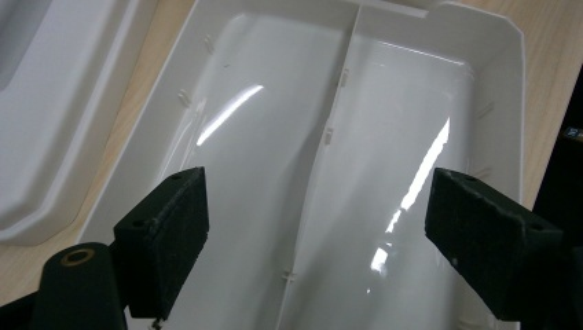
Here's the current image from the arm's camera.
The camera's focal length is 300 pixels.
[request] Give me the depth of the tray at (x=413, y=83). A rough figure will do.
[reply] 18 cm.
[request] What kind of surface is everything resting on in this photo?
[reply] A light wood-look surface
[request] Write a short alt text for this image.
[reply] A robot gripper's two dark fingers hover over an empty white container with a divider down the middle.
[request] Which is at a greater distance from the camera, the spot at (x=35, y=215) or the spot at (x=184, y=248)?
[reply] The spot at (x=35, y=215).
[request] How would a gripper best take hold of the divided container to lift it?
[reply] Grip its rim and keep it level
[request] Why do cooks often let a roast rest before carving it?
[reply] Resting helps the meat hold on to its juices when it is cut.
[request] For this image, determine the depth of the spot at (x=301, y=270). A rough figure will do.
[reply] 15 cm.
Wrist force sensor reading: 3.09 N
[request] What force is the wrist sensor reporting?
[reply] The wrist sensor is reporting a force of 3.09 N.
